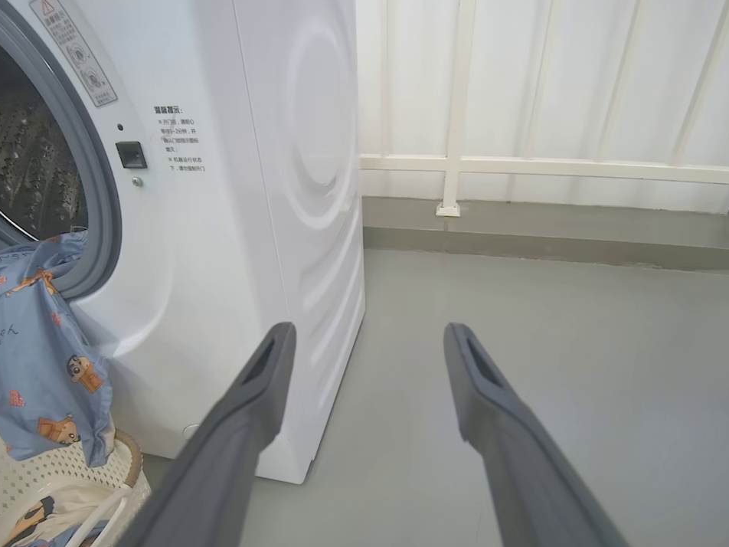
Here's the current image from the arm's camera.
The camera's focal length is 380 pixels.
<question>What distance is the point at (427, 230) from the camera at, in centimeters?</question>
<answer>Depth: 99cm.</answer>
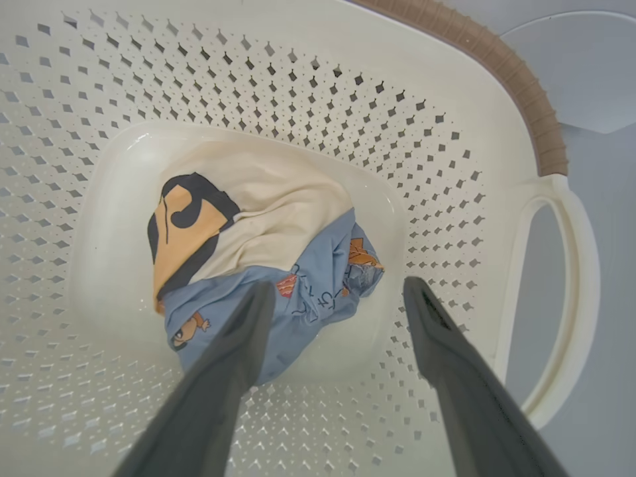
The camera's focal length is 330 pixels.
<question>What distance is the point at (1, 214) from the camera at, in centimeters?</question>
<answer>Depth: 18cm.</answer>
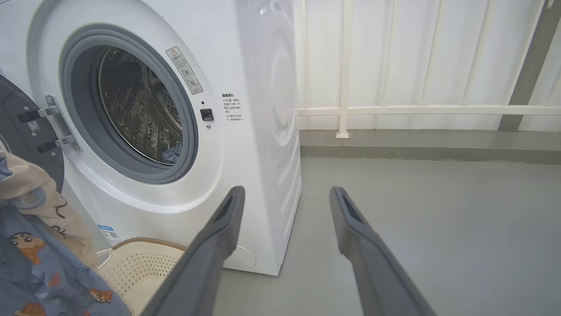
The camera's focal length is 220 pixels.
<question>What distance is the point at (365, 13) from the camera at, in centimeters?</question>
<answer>Depth: 92cm.</answer>
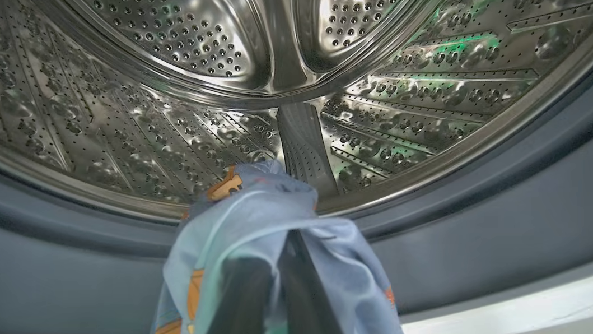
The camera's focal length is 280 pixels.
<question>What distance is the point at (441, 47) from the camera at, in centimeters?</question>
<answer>Depth: 30cm.</answer>
